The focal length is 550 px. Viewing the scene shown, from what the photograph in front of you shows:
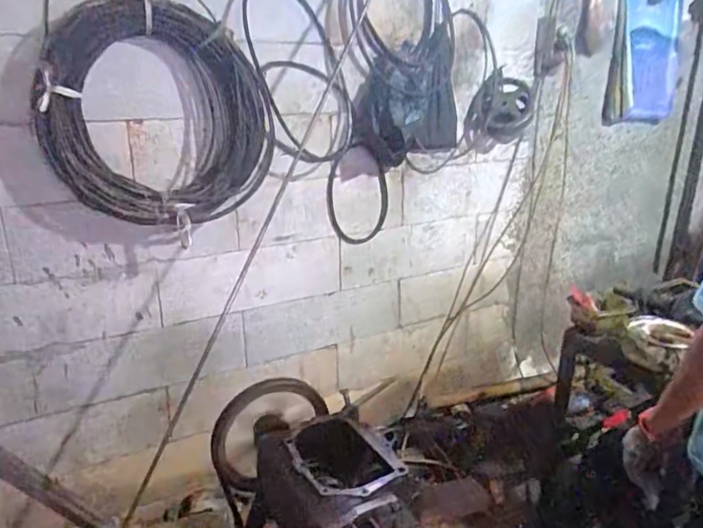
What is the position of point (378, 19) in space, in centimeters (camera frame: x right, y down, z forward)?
(7.5, -67.3, 150.2)

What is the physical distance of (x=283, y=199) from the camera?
1.59m

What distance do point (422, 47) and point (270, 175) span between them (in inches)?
23.32

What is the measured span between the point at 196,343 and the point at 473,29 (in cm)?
129.7

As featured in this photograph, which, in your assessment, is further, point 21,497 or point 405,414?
point 405,414

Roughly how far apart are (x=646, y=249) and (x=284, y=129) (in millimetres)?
1865

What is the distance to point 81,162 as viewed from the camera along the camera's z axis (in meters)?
1.40

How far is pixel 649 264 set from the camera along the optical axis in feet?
8.26

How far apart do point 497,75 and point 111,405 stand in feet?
5.25

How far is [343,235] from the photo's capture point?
179.1 cm

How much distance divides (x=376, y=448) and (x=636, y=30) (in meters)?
2.01

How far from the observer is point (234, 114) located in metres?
1.42

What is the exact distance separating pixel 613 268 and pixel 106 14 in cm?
221.5

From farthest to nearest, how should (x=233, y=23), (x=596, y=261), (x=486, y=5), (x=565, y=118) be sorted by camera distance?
(x=596, y=261)
(x=565, y=118)
(x=486, y=5)
(x=233, y=23)

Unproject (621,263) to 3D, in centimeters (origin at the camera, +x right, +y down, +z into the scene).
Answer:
(122.3, -0.2, 247.8)

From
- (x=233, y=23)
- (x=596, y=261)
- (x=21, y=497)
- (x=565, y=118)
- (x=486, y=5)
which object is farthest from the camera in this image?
(x=596, y=261)

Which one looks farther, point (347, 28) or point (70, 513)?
point (70, 513)

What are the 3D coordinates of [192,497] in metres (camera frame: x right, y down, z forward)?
(-0.532, 0.783, 1.831)

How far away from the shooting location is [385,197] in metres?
1.81

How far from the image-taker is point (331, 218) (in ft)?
5.69

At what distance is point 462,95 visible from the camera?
1.87 metres

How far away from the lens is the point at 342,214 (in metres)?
1.75

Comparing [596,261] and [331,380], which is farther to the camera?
[596,261]
